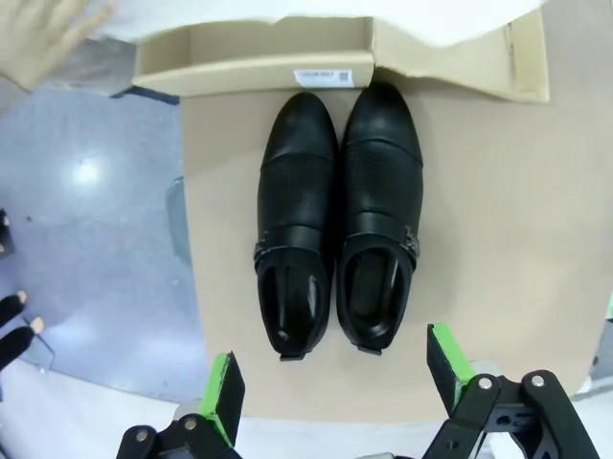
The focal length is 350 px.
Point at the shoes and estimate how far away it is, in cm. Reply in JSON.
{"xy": [376, 186], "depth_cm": 32.1}
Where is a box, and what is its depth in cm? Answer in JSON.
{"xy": [254, 59], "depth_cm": 24.2}
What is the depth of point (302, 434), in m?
1.387
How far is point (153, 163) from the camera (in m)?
1.307
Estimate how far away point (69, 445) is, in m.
1.462
